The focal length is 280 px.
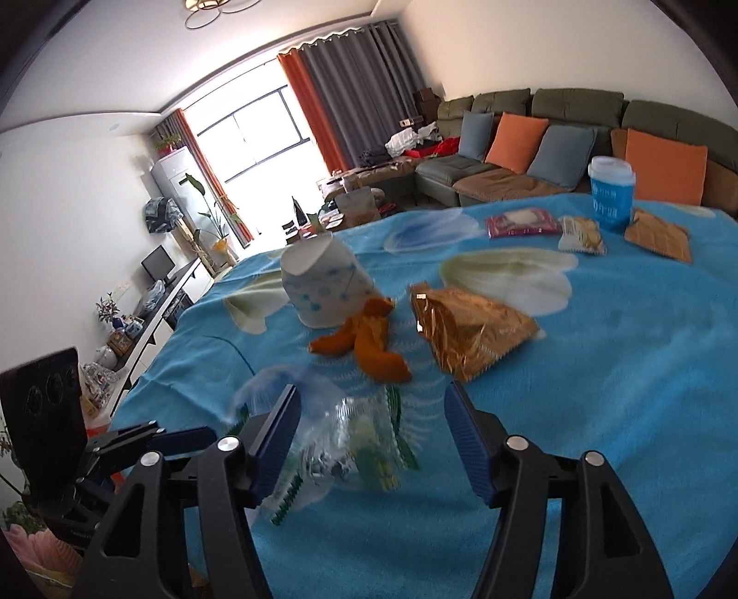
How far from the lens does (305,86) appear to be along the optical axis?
2.781 metres

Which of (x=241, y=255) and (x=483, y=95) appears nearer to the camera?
(x=483, y=95)

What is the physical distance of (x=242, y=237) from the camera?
12.072 ft

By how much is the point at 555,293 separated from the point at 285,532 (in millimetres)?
256

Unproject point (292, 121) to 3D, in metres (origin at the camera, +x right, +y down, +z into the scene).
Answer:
(-1.171, -2.870, 3.276)

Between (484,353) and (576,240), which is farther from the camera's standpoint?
(576,240)

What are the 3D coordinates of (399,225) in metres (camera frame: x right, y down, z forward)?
(0.038, -0.128, 0.377)

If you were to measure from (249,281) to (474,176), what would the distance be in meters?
1.615

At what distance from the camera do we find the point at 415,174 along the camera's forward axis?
2.253 m

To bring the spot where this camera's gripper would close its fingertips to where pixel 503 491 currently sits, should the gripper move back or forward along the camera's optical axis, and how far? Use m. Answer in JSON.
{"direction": "back", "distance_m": 0.071}

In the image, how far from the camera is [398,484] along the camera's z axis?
13.5 cm

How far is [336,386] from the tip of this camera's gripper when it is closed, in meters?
0.081

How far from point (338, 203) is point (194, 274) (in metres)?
2.282

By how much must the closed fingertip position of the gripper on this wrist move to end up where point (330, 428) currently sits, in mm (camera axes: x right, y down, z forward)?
(-29, 37, 48)

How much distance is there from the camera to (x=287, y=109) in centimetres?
313.8

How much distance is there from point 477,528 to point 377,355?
126 millimetres

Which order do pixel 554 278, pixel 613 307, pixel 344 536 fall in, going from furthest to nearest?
pixel 554 278, pixel 613 307, pixel 344 536

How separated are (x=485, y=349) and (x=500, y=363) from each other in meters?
0.018

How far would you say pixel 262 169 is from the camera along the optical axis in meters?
3.591

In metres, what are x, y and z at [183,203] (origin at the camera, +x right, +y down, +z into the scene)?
(-2.400, -1.449, 2.786)

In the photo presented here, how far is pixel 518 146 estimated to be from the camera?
1.405 meters

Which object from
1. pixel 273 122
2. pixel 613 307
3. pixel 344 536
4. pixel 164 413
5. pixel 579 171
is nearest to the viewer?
pixel 344 536

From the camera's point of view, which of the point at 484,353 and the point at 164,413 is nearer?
the point at 484,353

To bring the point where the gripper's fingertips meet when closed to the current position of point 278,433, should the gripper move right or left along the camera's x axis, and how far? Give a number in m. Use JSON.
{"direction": "left", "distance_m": 0.033}

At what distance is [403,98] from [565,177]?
320.5cm

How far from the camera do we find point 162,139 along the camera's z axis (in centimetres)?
248.9

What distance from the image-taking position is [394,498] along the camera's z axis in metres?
0.129
